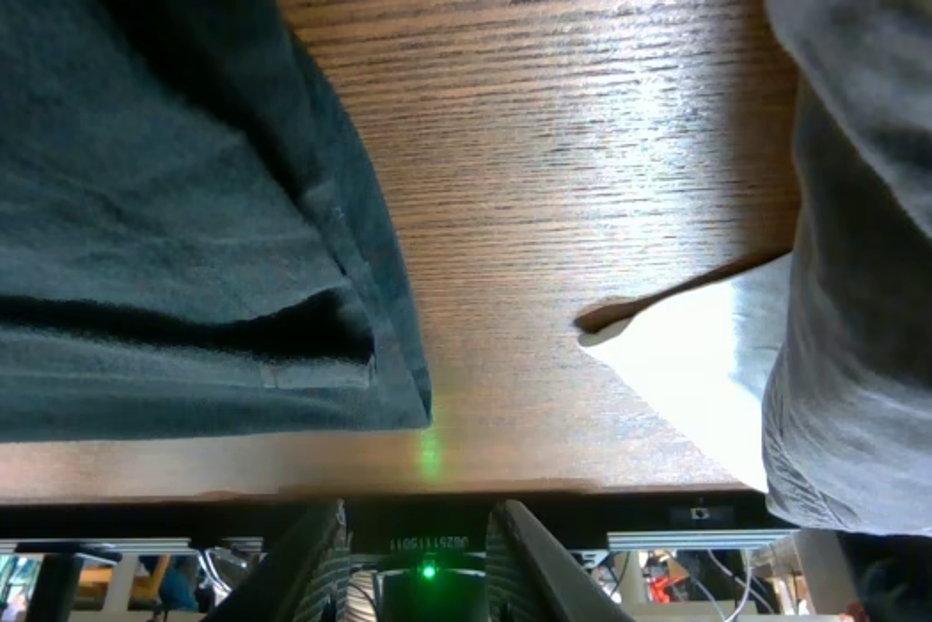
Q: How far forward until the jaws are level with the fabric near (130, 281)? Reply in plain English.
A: Looks like 0.045 m.
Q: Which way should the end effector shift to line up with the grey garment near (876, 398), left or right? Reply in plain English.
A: The answer is right.
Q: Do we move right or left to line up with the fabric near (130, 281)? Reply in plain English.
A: The answer is left.
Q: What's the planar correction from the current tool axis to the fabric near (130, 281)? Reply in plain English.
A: It's 0.063 m to the left and 0.026 m up.
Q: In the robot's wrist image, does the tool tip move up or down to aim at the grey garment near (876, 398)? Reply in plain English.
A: I'd say up.
